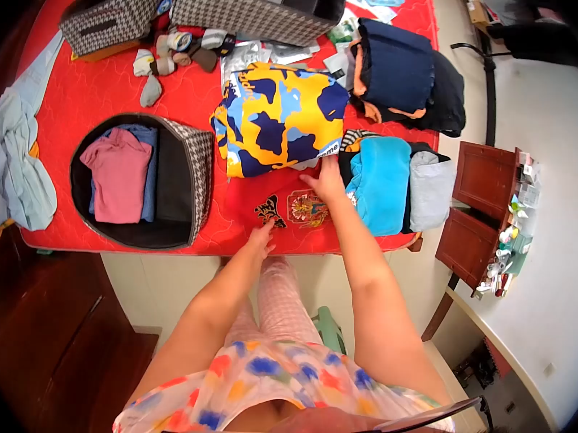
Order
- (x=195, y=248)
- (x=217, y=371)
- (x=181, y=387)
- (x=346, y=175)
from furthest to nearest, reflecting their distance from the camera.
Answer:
(x=195, y=248)
(x=346, y=175)
(x=217, y=371)
(x=181, y=387)

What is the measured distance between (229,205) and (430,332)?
2.344 m

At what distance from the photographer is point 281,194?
613 mm

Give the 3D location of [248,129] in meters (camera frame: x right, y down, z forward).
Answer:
(-0.087, -0.188, 0.448)

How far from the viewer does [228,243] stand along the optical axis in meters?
0.736

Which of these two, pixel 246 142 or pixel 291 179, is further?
pixel 291 179

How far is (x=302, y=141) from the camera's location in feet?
1.604

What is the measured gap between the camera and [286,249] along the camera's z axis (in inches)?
29.03

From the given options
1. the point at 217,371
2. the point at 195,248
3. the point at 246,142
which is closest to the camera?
the point at 217,371

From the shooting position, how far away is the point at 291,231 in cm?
72.6

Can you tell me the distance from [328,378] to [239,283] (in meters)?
0.265

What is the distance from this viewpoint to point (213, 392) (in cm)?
18.8

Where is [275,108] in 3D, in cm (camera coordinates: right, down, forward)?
(-3.1, -23.7, 44.4)

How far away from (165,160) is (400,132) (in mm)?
772

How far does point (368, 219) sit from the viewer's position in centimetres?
59.1

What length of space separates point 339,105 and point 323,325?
1.251 metres

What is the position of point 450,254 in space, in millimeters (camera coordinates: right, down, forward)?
(1064, 243, 1167)

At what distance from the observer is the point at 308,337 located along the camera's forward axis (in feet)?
1.792

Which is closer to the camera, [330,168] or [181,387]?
[181,387]

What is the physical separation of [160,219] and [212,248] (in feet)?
0.686

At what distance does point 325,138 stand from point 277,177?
16.8cm

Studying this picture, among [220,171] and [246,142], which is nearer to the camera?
[246,142]

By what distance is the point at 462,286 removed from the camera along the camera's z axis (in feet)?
4.325
